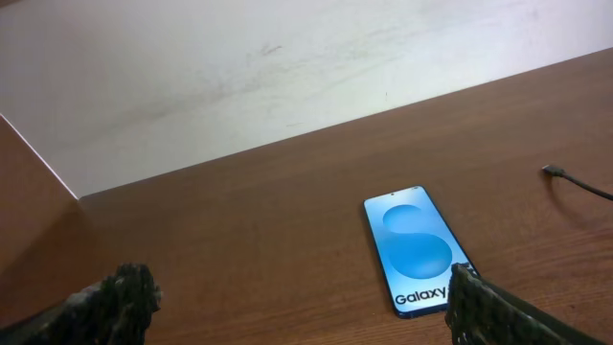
<question>Does the TCP fall short of the phone after 70 mm along its heading?
[a] Yes
[b] No</question>
<answer>a</answer>
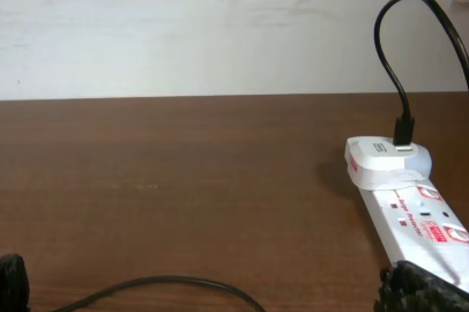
<question>Does the TCP fall short of the white adapter after 100 mm along its heading?
[a] Yes
[b] No</question>
<answer>a</answer>
